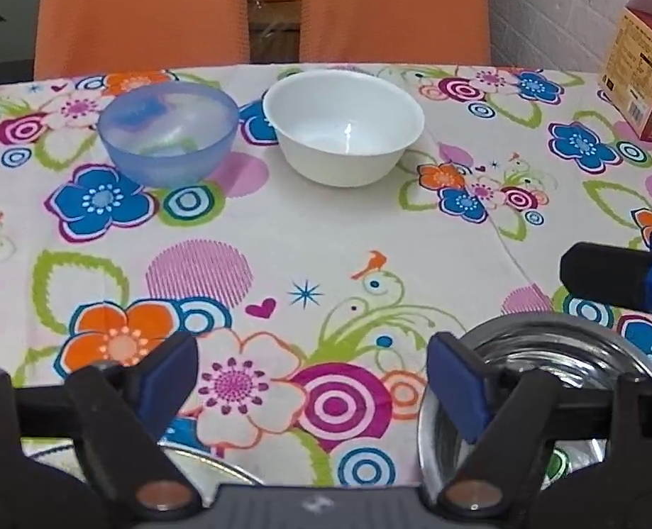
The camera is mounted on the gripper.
**Question:** Tell me the distance from the camera to the spot at pixel (596,406). Report lengths in mm.
**Answer:** I'd estimate 88 mm.

**Question:** How much farther from the viewer is the spot at pixel (257,284) than the spot at pixel (312,416), in mm?
**Answer:** My estimate is 53 mm.

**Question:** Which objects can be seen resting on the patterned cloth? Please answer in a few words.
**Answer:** Blue bowl, white bowl, round metal dishes, cardboard box

**Question:** Identify the one closer to the camera: the spot at pixel (421,45) or the tablecloth at pixel (377,224).
**Answer:** The tablecloth at pixel (377,224), it seems.

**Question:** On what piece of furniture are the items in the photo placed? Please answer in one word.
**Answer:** Table

**Question:** Tell me how far into the scene the spot at pixel (513,133) sits, measured from the camera. Report lengths in mm.
**Answer:** Depth: 453 mm.

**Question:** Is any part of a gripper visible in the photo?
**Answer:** Yes, dark gripper fingers are visible near the bottom of the photo.

